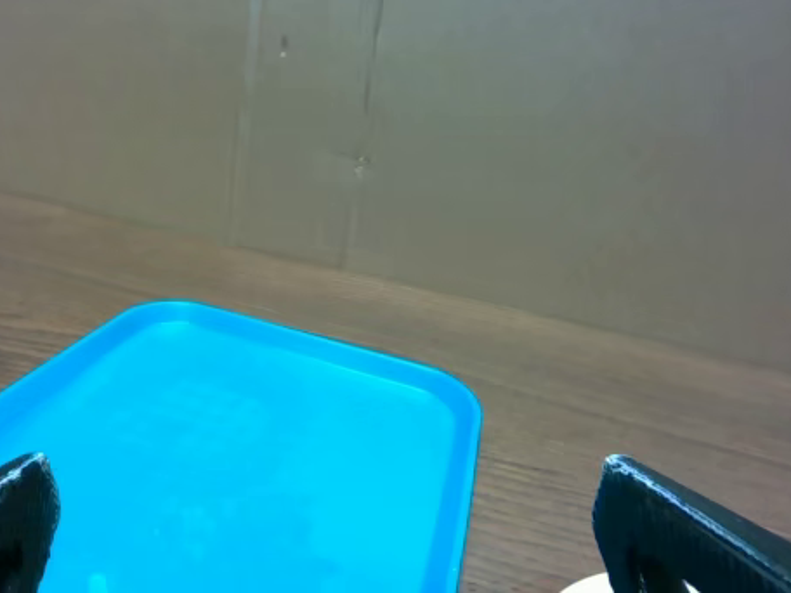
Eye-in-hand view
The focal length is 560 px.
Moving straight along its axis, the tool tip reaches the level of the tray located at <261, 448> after 21.5 centimetres.
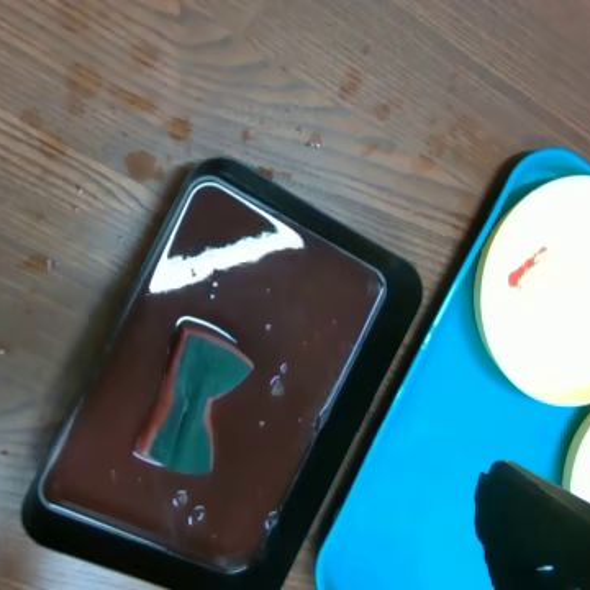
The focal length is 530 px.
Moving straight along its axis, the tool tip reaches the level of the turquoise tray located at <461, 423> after 27.3 centimetres.
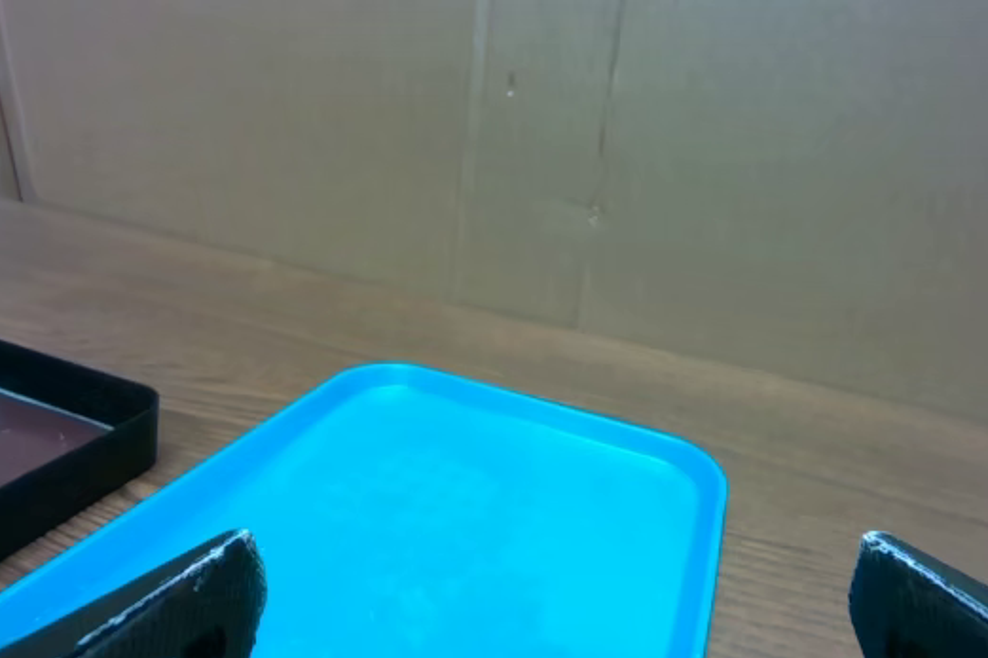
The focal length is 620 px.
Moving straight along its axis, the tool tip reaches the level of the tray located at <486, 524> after 21.5 centimetres.
